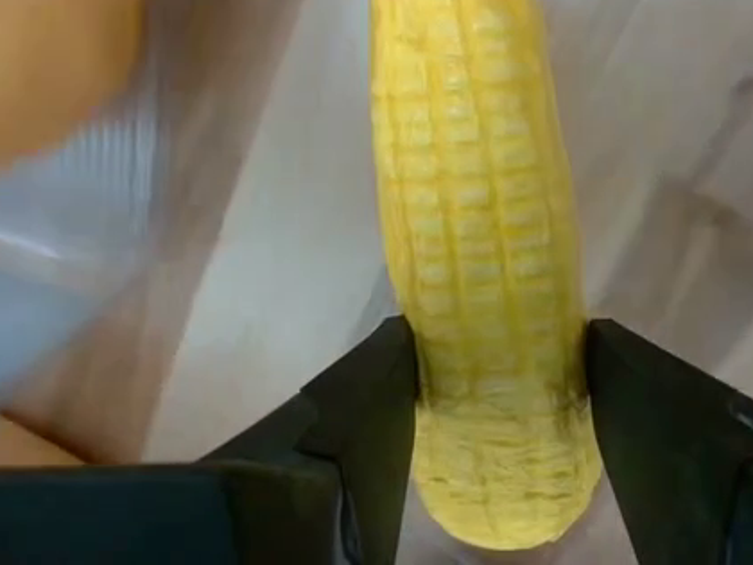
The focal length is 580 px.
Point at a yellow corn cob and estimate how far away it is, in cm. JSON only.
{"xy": [479, 189], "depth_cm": 9.3}
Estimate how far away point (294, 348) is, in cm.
16.7
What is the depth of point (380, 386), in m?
0.077
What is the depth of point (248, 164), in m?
0.150
